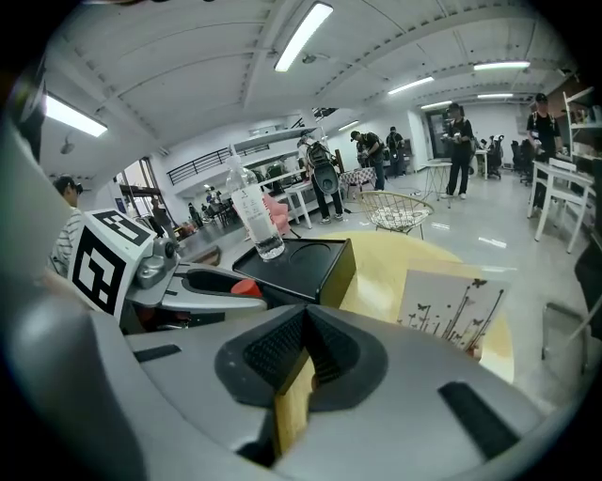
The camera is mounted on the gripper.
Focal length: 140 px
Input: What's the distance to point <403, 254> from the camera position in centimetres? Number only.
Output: 28.1
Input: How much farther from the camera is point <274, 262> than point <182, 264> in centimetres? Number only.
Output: 13.2
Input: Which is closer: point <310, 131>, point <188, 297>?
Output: point <188, 297>
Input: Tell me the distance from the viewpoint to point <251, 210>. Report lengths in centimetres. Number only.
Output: 25.5
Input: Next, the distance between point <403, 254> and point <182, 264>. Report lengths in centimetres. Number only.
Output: 40.1
